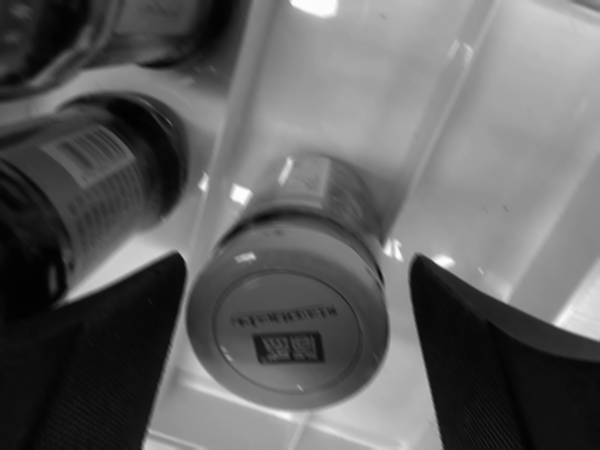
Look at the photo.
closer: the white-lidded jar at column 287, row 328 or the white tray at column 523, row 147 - the white-lidded jar
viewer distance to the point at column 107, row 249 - 15.2 cm
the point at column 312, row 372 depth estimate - 13.1 cm
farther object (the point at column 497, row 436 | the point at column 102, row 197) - the point at column 102, row 197
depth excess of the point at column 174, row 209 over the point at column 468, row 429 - 12.9 cm
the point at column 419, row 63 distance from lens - 18.0 cm
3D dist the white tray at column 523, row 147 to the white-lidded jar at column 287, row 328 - 13.7 cm
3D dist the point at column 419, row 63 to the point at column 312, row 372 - 13.2 cm
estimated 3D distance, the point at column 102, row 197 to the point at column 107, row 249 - 2.0 cm
